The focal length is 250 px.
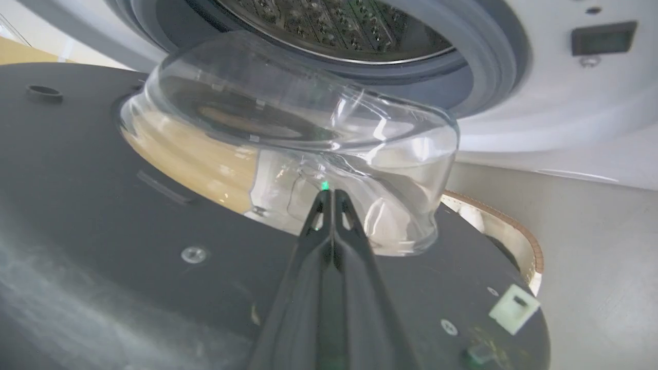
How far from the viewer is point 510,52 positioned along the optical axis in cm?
13.6

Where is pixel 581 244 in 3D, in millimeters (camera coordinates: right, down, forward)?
(455, 114, 433)

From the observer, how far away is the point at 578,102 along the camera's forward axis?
16.8cm

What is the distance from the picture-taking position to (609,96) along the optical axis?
148 millimetres

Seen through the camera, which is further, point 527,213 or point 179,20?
point 527,213

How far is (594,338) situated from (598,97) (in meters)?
0.50

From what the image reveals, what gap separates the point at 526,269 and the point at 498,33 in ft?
1.35

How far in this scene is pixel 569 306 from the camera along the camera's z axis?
434 millimetres

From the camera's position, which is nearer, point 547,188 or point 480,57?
point 480,57

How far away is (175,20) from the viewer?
0.850 ft

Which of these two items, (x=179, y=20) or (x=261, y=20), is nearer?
(x=179, y=20)

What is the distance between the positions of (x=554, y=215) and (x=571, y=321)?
19.2cm

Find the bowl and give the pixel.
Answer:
(308, 129)

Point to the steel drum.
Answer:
[333, 26]

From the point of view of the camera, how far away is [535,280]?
1.163ft

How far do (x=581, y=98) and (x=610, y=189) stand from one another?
0.41 meters

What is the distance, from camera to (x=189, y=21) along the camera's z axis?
0.941ft

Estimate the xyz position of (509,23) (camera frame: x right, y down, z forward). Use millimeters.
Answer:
(84, -73, 114)

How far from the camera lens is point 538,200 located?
48.3cm
